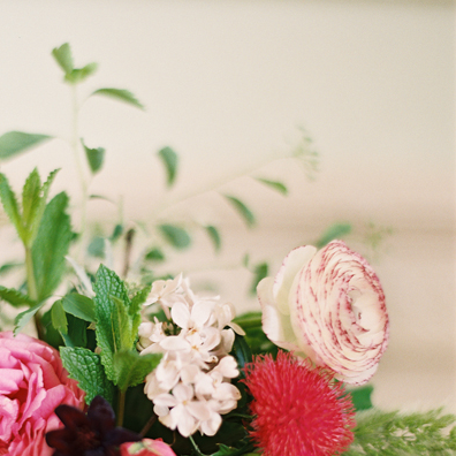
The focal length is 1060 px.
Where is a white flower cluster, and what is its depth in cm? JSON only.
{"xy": [190, 358], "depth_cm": 43.5}
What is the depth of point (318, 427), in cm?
44.1
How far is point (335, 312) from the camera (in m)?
0.448
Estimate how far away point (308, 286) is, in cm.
44.9
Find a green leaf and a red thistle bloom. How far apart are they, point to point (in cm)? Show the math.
Green leaf: pixel (111, 317), depth ≈ 44.9 cm
Red thistle bloom: pixel (297, 413), depth ≈ 43.8 cm
Offset in the image plane ≈ 8.7 cm
Depth offset = 44.9 - 43.8 = 1.1 cm
Straight-line distance = sqrt(offset in the image plane^2 + depth offset^2) = sqrt(8.7^2 + 1.1^2) = 8.8 cm
